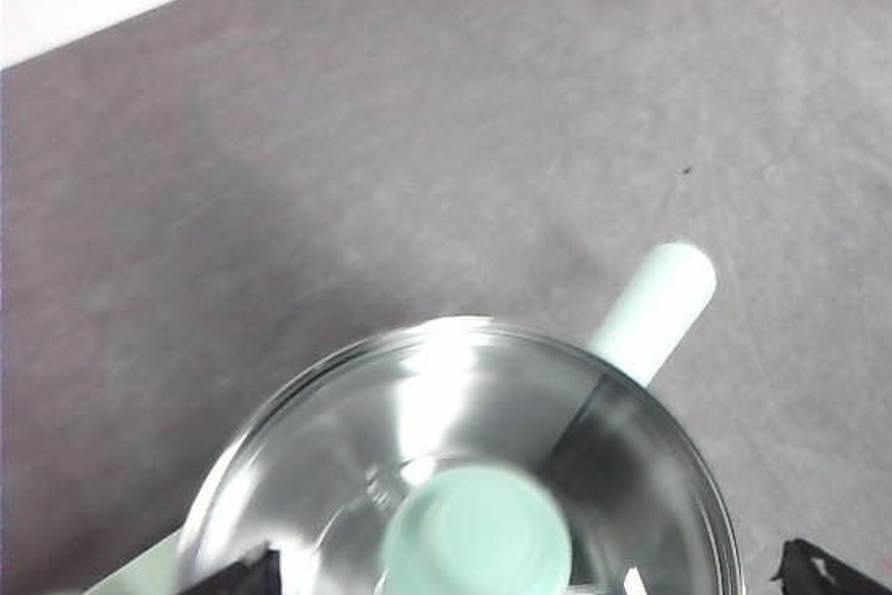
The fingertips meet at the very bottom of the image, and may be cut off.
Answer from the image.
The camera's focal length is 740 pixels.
Query: Is the knob on the left or right of the gripper as seen in the photo?
[A] left
[B] right
Result: [A]
Query: By how much should the gripper move forward to bring its tips level with the knob?
[A] 6.7cm
[B] 11.0cm
[C] 4.1cm
Result: [C]
